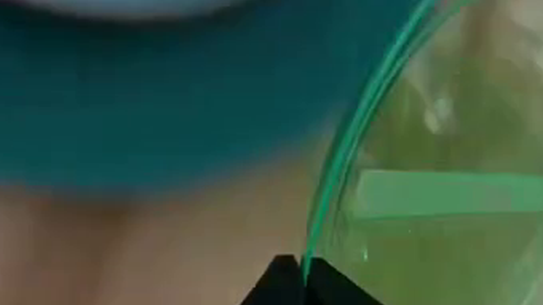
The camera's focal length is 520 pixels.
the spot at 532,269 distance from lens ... 24 centimeters.
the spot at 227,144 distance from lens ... 16 centimeters.
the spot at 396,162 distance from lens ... 21 centimeters.
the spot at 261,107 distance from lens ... 17 centimeters.
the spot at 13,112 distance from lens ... 14 centimeters.
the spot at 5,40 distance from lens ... 15 centimeters.
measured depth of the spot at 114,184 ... 15 centimeters.
